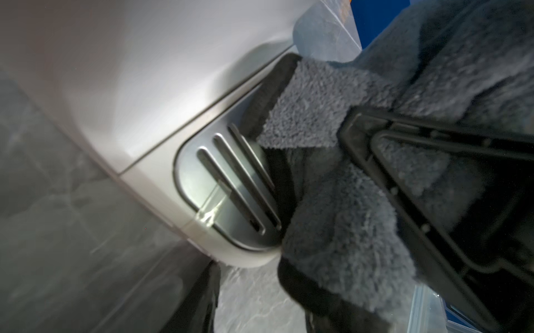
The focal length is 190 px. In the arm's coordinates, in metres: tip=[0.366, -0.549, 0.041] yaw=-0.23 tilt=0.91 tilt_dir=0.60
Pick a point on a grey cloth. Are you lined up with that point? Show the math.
Grey cloth: pixel (445, 67)
Spot straight below the gripper: (240, 259)
Gap right in the image ≈ 0.022 m
Gap up in the image ≈ 0.077 m
Image right, in the arm's axes = (cos(yaw), sin(yaw)) = (cos(-0.23), sin(-0.23)) = (0.974, -0.228)
Image up, in the arm's axes = (-sin(yaw), cos(yaw)) = (0.228, 0.974)
Move = gap right × image right + gap up × image up = 0.022 × (0.974, -0.228) + 0.077 × (0.228, 0.974) = (0.039, 0.070) m
New position = tip + move = (0.366, -0.549) + (0.039, 0.070) = (0.405, -0.479) m
Length of the move = √(0.039² + 0.070²) = 0.080 m
Lined up (within 0.02 m)? 0.080 ≥ 0.02, so no
